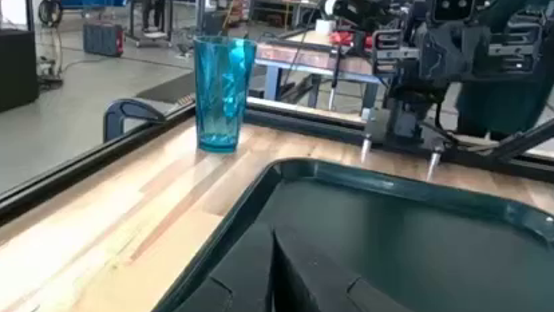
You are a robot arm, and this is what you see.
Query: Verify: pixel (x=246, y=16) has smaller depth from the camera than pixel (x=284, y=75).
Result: no
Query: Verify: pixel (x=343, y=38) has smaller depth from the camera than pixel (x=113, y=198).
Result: no
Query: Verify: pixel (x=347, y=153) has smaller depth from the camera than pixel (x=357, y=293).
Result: no
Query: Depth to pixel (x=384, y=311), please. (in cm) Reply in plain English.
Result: Depth: 6.4 cm.
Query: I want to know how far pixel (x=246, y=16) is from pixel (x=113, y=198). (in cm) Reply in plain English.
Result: Around 479.9 cm, point to point.
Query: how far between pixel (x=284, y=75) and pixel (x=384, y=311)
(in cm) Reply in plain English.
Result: It comes to 184.4 cm.
